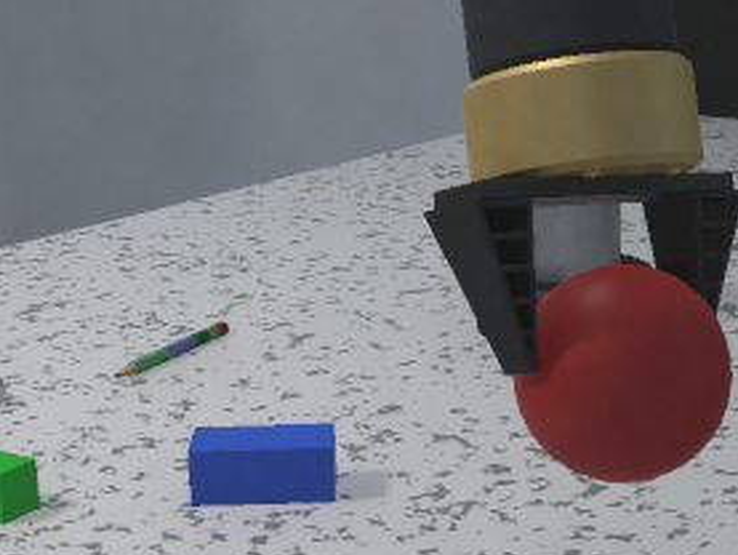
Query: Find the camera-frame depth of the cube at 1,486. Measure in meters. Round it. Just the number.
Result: 0.85
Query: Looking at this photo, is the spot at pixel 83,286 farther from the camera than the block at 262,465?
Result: yes
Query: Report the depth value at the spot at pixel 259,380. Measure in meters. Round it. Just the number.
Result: 1.04
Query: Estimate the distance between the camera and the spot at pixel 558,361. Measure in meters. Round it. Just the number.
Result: 0.58
